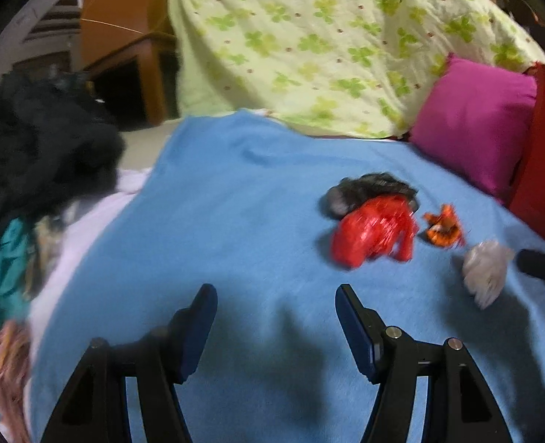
(1) In this picture, how far from the camera is the spot at (x=220, y=91)? Give it in inches. Tell me briefly.
Solution: Estimated at 31.6 in.
(2) How much distance lies between the spot at (x=269, y=236) and the spot at (x=220, y=91), point to point? Give it in inches. Tell me briefly.
Solution: Estimated: 31.4 in.
(3) Estimate how far the spot at (x=408, y=340) lies from the spot at (x=443, y=369) in the physical scene. Give it in inches. Tell me briefly.
Solution: Straight line: 0.8 in.
(4) Give me the depth of the spot at (x=408, y=340). Give it in inches. Tell me briefly.
Solution: About 2.5 in.
(5) Depth to the spot at (x=443, y=369), please. Give it in inches. Tell me briefly.
Solution: Estimated at 1.9 in.
(6) camera to the spot at (x=429, y=251) distance pls
Give it in inches. Tell me briefly.
Solution: Maybe 8.5 in.
